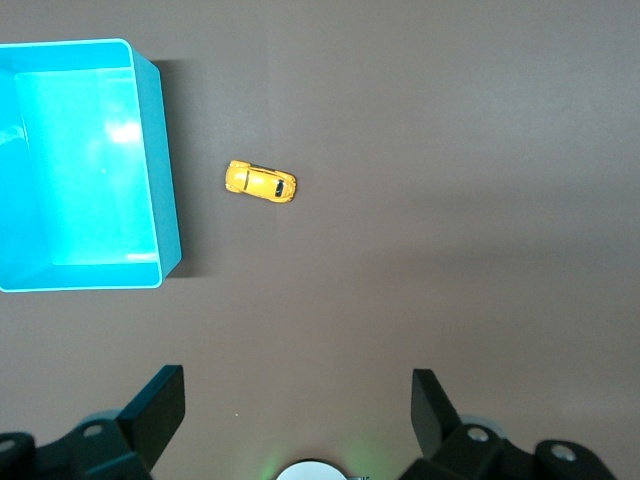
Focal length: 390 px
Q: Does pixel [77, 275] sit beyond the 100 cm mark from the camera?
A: nope
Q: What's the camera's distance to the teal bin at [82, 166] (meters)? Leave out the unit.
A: 0.598
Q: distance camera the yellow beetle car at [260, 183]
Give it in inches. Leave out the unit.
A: 22.4
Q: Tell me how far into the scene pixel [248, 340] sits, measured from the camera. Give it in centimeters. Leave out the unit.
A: 66.0
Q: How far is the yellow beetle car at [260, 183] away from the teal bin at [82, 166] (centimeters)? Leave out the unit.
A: 28.6
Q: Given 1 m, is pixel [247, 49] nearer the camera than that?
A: yep
